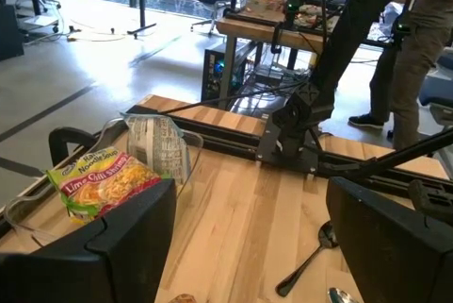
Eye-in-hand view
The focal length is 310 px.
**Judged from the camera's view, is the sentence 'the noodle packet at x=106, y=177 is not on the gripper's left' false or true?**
False.

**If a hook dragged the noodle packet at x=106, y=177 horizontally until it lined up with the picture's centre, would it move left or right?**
Right.

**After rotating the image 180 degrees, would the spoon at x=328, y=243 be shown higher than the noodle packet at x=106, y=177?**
Yes.

